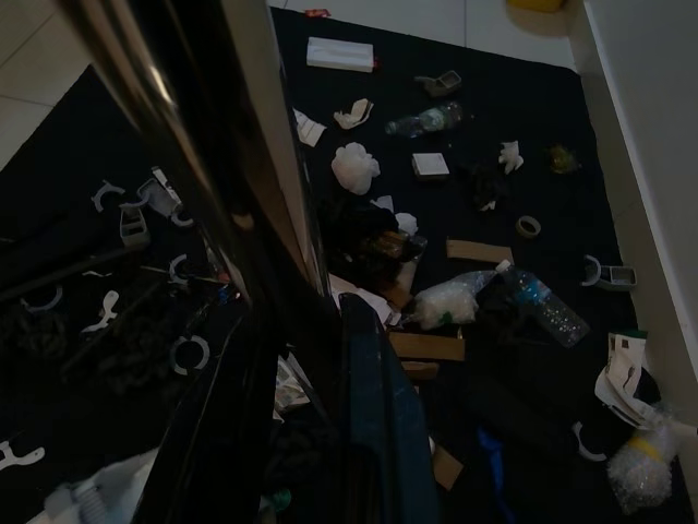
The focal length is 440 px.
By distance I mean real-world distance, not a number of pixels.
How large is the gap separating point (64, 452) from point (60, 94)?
0.745 m

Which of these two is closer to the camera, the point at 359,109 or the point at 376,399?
the point at 376,399

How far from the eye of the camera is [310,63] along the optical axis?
108.9cm

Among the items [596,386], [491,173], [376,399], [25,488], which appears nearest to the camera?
[376,399]

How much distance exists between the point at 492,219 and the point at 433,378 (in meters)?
0.371

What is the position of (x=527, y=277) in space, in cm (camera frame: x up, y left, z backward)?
(-3.5, -31.8, -79.8)

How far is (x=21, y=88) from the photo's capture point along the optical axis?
93.2cm

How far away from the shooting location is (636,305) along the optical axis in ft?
2.811

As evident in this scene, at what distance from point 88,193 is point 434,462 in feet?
2.466

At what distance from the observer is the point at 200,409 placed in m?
0.071

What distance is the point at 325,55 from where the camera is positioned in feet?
3.641

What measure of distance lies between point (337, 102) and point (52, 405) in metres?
0.807

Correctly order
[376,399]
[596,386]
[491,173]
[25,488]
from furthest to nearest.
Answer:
[491,173], [596,386], [25,488], [376,399]

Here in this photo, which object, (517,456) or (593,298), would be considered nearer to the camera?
(517,456)

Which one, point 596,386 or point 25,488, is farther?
point 596,386

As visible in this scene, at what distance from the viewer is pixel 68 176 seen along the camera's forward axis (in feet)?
2.681

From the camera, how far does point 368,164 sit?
0.860m

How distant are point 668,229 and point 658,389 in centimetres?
30.5

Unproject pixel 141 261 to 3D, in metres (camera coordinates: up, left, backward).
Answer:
(-0.005, 0.359, -0.744)

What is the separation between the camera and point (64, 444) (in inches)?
23.57

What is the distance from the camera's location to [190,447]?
65 mm

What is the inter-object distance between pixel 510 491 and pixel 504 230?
47.9 cm

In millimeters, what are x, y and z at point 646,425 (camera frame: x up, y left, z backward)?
(-263, -464, -695)
